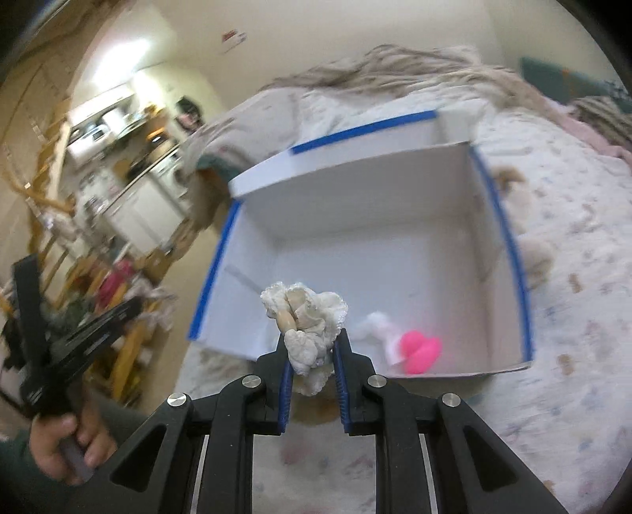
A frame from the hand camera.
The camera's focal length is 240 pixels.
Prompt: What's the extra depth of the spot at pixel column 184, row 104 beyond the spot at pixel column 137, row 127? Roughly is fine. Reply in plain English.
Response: 1 foot.

